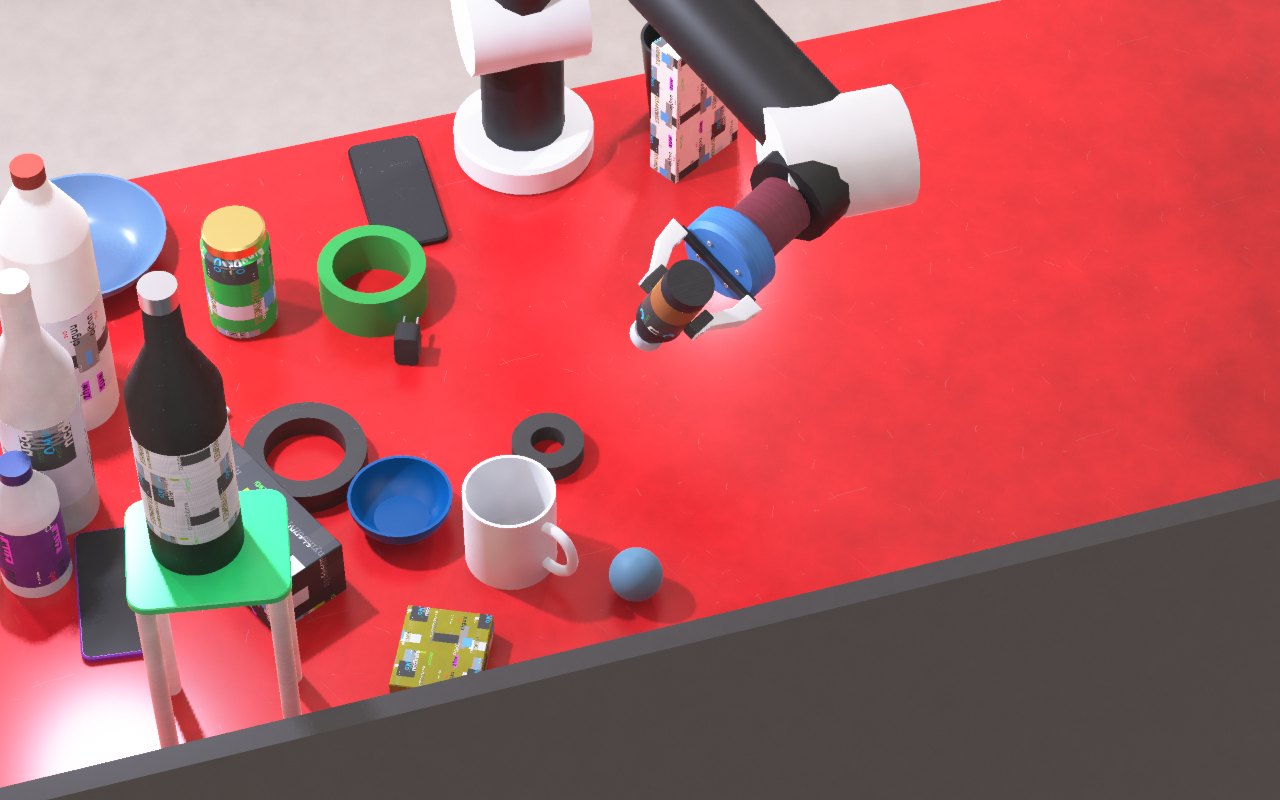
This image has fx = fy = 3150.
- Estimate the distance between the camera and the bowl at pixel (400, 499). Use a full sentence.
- Measured from the camera, the bowl at pixel (400, 499) is 2.90 metres away.
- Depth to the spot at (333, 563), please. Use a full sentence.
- The spot at (333, 563) lies at roughly 2.79 metres from the camera.
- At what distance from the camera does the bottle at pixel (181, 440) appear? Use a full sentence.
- By my estimate, the bottle at pixel (181, 440) is 2.41 metres from the camera.
